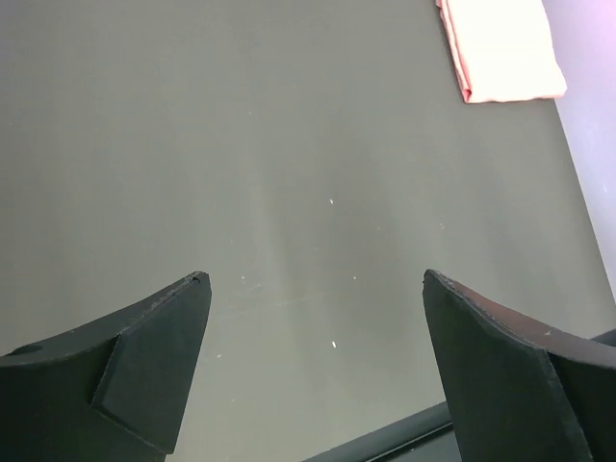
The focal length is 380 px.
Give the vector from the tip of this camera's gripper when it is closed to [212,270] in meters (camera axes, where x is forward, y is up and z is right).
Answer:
(0.292, -0.027, -0.119)

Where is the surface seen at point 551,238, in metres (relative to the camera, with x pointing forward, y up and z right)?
(0.650, -0.011, 0.416)

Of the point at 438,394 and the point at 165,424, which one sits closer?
the point at 165,424

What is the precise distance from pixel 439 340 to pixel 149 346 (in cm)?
9.3

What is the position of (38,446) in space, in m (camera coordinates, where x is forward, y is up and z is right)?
(0.064, -0.037, -0.047)

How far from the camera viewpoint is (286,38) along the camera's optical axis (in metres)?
0.534

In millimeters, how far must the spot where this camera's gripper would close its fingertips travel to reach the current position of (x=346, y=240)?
364

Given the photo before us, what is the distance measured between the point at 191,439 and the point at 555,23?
3.140 feet

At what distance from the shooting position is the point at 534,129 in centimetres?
68.6

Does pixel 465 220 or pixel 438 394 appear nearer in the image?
pixel 438 394

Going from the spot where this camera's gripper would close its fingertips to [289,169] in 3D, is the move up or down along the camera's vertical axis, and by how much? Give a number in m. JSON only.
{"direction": "up", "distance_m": 0.101}

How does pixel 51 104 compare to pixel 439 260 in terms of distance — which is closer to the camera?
pixel 51 104

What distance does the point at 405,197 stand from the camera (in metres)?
0.557

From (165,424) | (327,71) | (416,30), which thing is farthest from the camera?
(416,30)

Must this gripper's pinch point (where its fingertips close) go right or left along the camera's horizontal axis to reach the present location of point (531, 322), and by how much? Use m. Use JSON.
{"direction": "right", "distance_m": 0.054}

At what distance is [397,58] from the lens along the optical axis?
60.0 cm

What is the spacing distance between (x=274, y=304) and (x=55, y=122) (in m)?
0.321

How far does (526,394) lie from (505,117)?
70.1 centimetres

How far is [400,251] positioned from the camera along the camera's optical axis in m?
0.537

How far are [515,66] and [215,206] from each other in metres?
0.583

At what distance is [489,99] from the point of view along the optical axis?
639 mm

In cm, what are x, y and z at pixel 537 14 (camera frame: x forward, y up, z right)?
(70.1, 40.9, 42.4)

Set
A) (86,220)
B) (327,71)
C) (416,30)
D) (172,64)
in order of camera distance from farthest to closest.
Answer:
1. (416,30)
2. (327,71)
3. (172,64)
4. (86,220)

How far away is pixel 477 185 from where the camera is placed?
2.006ft

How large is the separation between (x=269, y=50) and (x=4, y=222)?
0.379 meters

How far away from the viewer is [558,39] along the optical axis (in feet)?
2.443

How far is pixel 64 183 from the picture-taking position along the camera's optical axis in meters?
0.403
